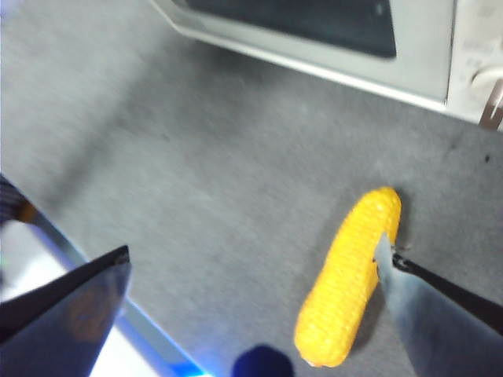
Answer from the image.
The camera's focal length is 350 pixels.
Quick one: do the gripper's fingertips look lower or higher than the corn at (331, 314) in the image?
The gripper's fingertips are higher in the image.
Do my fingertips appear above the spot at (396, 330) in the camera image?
Yes.
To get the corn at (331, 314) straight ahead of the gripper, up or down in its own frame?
You'd move down.
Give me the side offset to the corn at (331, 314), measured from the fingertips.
Roughly 4.8 cm right.
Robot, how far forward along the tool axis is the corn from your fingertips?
Approximately 7.2 cm.
